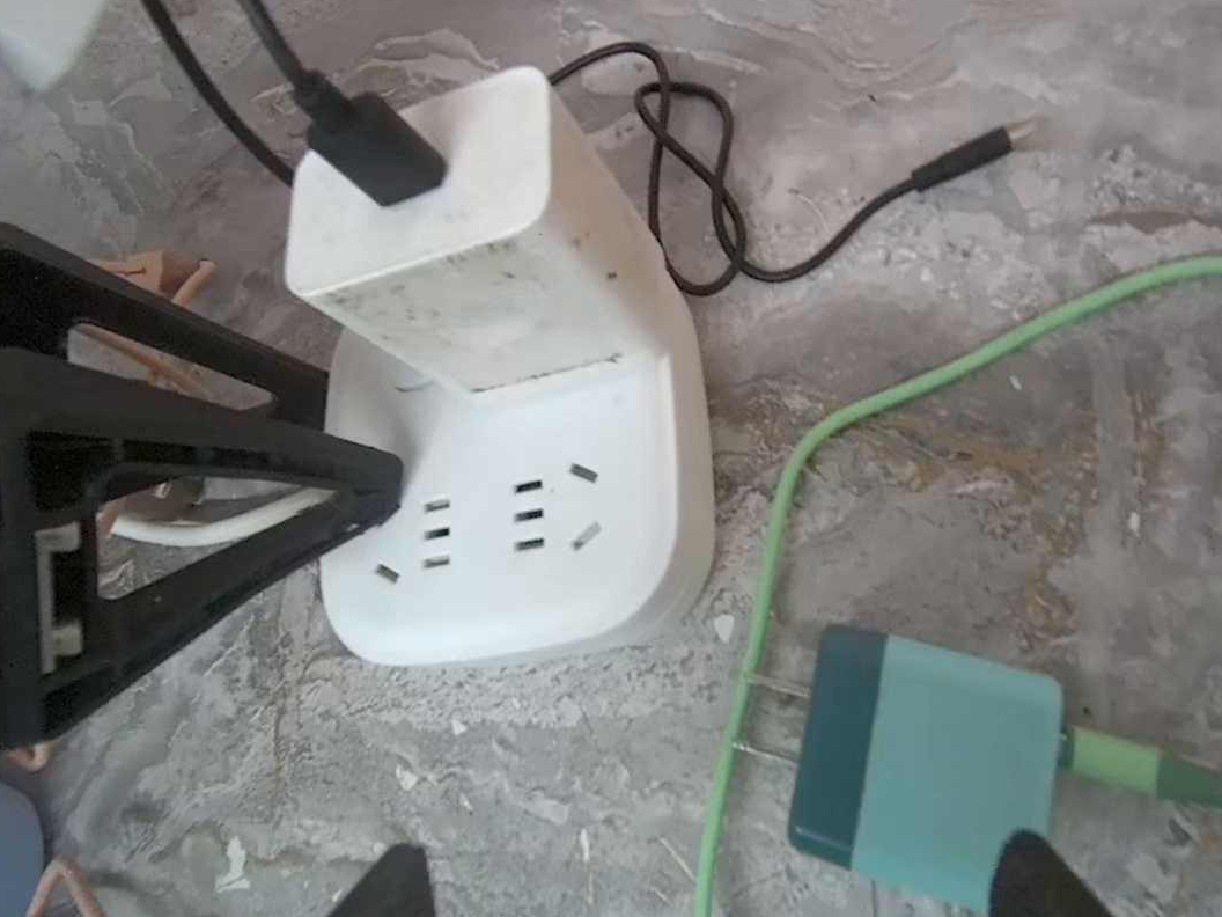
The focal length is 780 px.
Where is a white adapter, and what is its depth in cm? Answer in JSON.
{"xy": [520, 356], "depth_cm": 16.5}
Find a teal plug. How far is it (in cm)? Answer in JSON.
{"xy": [936, 732], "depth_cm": 14.3}
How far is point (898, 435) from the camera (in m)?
0.185
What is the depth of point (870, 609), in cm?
17.8
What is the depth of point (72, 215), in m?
0.318
